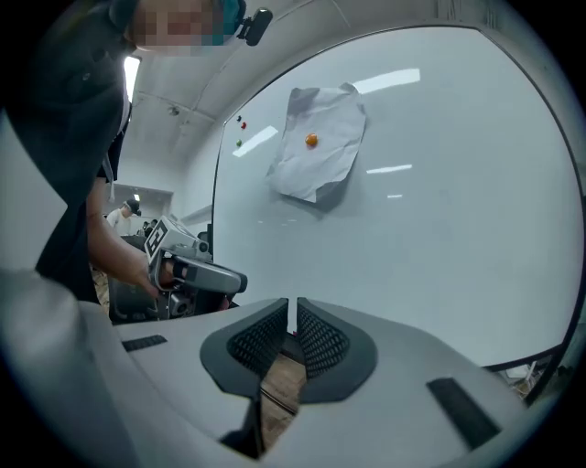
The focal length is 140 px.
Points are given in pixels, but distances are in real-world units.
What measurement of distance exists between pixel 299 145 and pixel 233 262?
424 mm

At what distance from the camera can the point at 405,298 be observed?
0.580 ft

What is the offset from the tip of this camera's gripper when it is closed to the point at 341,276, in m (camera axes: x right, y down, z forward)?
(0.097, 0.029, 0.140)

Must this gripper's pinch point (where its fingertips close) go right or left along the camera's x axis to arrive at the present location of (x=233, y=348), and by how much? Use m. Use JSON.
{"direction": "left", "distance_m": 0.020}

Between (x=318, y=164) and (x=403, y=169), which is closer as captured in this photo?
(x=403, y=169)

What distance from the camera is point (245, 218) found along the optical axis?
0.427 m

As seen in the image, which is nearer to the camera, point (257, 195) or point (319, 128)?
point (319, 128)

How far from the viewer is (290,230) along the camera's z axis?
1.047 feet

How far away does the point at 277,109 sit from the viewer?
35.6 cm

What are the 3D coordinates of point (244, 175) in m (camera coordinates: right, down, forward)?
(-0.169, -0.198, 0.444)

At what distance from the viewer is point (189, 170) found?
229.9 centimetres

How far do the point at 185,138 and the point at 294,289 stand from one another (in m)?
3.337

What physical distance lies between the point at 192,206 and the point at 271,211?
2373 millimetres

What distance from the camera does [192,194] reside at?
2058mm

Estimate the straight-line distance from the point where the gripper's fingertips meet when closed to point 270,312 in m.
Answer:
0.026

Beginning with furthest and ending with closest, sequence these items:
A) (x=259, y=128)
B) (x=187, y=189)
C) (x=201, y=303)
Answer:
(x=187, y=189) → (x=259, y=128) → (x=201, y=303)

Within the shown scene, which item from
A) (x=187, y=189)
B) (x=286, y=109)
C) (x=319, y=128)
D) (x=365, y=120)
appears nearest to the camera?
(x=365, y=120)

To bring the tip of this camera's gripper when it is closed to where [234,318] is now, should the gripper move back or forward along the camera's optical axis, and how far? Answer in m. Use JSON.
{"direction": "back", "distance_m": 0.040}

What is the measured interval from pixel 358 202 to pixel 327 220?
6.8 cm

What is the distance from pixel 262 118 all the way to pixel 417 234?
0.557 m

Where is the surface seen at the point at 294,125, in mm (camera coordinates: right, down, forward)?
(4, -281, 309)

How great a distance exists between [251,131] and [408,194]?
53.1 cm

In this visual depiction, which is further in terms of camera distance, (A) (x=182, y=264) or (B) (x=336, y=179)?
(B) (x=336, y=179)

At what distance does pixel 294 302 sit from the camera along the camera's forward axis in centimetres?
30.8

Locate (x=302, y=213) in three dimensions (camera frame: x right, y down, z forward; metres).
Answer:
(0.021, -0.043, 0.301)

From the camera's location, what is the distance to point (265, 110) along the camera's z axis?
393 millimetres

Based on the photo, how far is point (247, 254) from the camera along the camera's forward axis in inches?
16.46
